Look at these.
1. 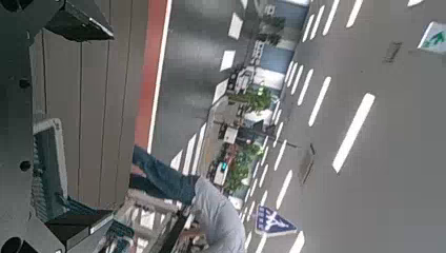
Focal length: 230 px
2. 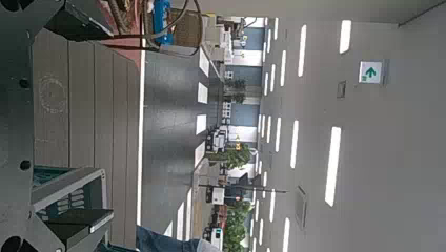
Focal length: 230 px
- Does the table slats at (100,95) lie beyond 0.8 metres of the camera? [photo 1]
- No.
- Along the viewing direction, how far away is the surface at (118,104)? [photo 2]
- 0.664 metres.
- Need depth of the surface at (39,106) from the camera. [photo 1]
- 0.417 metres.
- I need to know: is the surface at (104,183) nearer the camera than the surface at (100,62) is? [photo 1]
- No.
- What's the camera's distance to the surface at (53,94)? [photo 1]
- 0.441 metres.
